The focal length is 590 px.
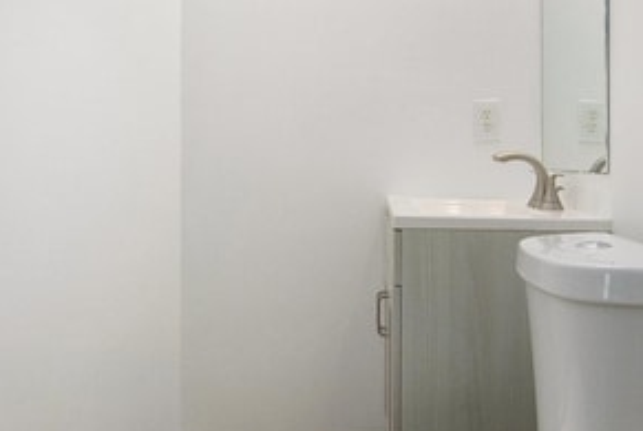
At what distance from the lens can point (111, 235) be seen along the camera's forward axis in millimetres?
1326

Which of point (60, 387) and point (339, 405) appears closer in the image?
point (60, 387)

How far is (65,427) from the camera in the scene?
1.13 meters

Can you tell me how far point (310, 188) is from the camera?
5.81ft

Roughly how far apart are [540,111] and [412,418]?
3.09 ft

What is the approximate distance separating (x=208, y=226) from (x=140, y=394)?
503mm

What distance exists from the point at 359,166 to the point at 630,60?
0.81 meters

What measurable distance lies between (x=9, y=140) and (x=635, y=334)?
3.08ft

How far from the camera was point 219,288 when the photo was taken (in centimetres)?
182

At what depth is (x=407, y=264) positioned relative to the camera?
1.28m

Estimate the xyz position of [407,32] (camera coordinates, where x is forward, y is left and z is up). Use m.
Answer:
(1.71, -0.26, 0.55)

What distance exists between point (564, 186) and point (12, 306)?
1295 mm

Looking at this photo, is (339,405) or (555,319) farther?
(339,405)

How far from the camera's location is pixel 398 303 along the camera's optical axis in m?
1.29

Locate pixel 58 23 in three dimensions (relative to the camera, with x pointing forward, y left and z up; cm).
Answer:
(105, 47, 35)

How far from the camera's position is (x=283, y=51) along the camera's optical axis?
1741 millimetres

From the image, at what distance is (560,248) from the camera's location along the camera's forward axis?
926 millimetres

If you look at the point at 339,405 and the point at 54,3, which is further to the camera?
the point at 339,405

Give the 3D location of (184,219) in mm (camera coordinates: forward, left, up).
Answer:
(1813, 405, -2)

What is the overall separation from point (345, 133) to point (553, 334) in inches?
39.0

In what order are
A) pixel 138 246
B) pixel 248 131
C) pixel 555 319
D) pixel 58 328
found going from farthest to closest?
pixel 248 131 > pixel 138 246 > pixel 58 328 > pixel 555 319

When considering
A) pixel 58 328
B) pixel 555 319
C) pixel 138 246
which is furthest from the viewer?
pixel 138 246

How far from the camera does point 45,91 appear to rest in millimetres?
1019
